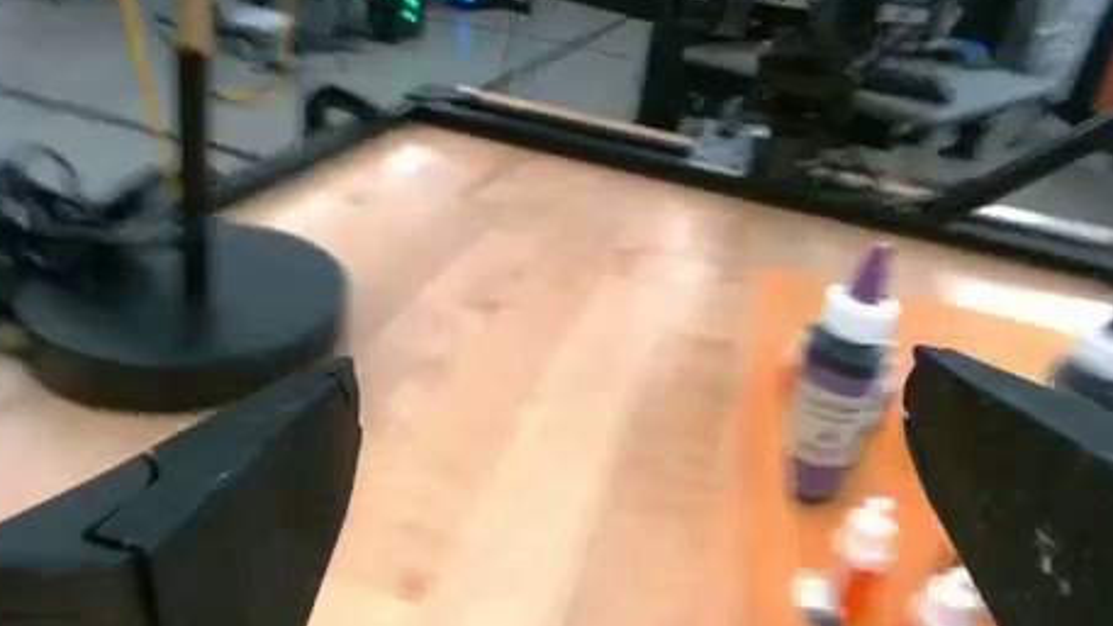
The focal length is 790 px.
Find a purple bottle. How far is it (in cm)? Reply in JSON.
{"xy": [836, 393], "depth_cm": 33.5}
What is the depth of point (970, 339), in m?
0.432
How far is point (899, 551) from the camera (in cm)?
33.2
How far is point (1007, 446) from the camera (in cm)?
8.4
